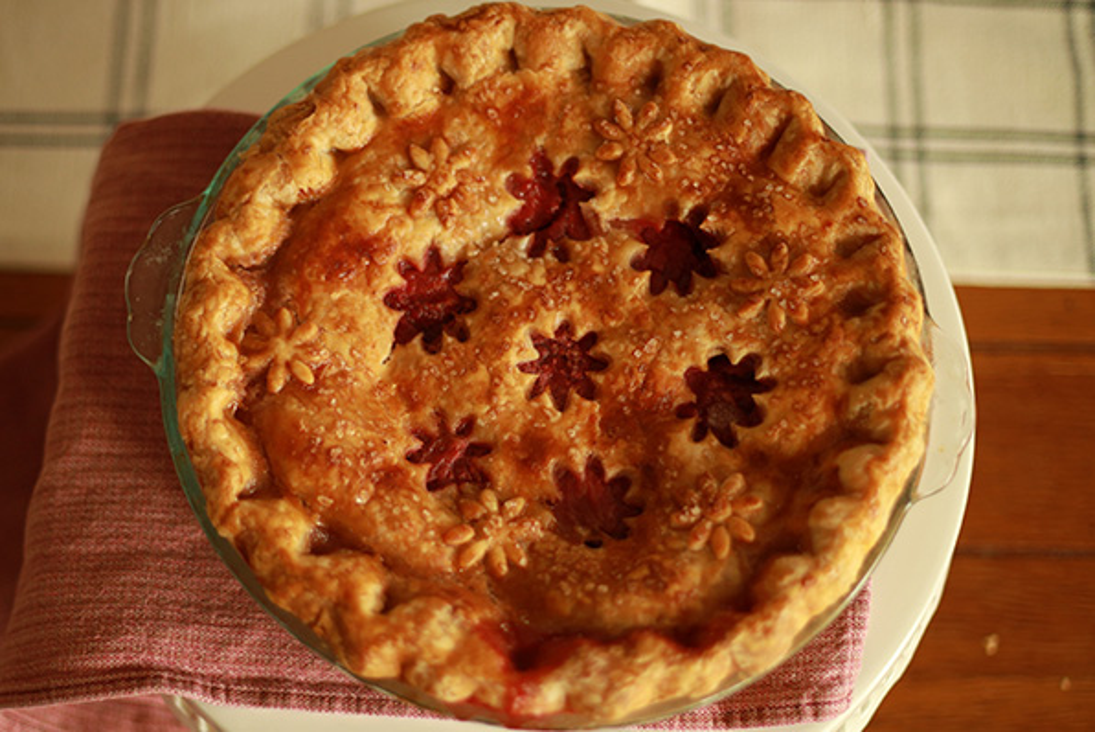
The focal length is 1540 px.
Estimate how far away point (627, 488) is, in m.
0.494
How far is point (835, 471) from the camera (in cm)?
47.2
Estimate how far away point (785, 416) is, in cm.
48.4
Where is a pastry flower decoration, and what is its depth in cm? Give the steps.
Location: (493, 532)
Opposite edges: (445, 543), (542, 517)
Size in pixels = √((542 - 445)² + (543 - 517)²) = 100 px
Actual size ≈ 3.2 cm
Distance = focal length × actual size / size in pixels = 1540 × 3.2 / 100 = 49.3 cm
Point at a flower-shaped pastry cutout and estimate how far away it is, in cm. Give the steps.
Location: (430, 302)
Opposite edges: (428, 352), (432, 247)
Size in pixels = √((432 - 428)² + (352 - 247)²) = 105 px
Actual size ≈ 3.5 cm
Distance = focal length × actual size / size in pixels = 1540 × 3.5 / 105 = 51.3 cm
